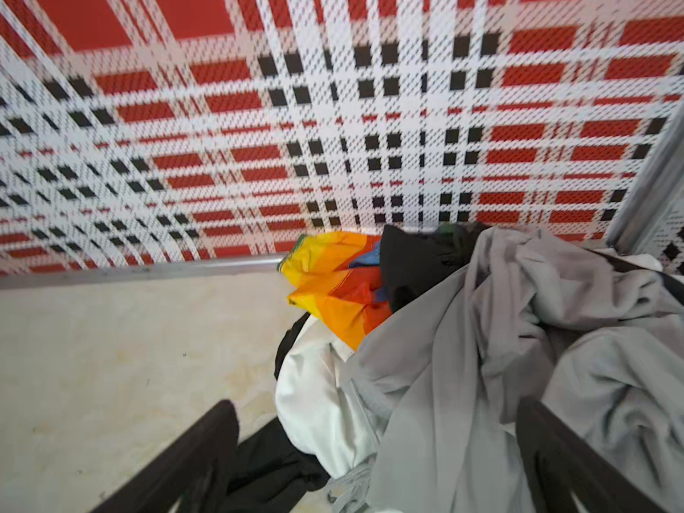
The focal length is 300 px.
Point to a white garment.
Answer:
(318, 403)

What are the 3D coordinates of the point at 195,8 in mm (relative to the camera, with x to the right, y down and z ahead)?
(-146, -235, 318)

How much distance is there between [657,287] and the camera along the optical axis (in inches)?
8.42

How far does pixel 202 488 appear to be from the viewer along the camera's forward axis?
0.296 ft

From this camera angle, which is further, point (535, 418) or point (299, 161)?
point (299, 161)

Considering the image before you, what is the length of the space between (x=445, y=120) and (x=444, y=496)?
1.208 feet

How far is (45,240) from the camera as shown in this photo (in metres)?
0.598

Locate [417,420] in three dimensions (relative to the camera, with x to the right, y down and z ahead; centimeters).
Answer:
(6.0, 12.0, 23.2)

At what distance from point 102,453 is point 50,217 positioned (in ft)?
1.242

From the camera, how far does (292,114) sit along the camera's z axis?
1.285ft

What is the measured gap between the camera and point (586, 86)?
0.315 m

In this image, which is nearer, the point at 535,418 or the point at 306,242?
the point at 535,418

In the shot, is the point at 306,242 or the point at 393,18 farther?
the point at 306,242

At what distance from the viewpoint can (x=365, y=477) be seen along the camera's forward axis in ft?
0.858

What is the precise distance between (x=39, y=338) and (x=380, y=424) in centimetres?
54.8

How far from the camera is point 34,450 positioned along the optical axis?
1.334 ft

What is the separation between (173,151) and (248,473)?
39.0 centimetres

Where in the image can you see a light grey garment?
(549, 357)

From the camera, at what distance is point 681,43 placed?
0.886 feet
